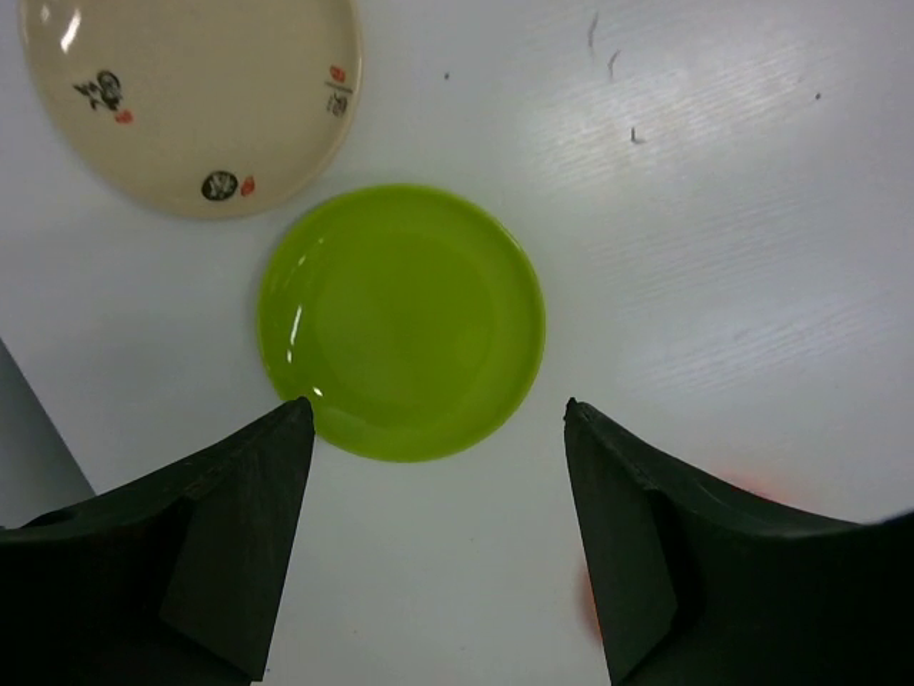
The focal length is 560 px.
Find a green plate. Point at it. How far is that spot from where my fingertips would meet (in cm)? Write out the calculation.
Where the fingertips would meet: at (436, 413), depth ≈ 14.9 cm
Green plate: at (402, 313), depth ≈ 30.2 cm
Ahead = object depth - fingertip depth = 30.2 - 14.9 = 15.3 cm
Right of the fingertips ≈ -2.6 cm
Down from the fingertips ≈ -3.5 cm
Total distance = √(ahead² + right² + down²) = √(15.3² + (-2.6)² + (-3.5)²) = 15.9 cm
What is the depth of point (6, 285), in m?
0.29
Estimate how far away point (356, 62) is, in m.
0.27
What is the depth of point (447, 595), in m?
0.36
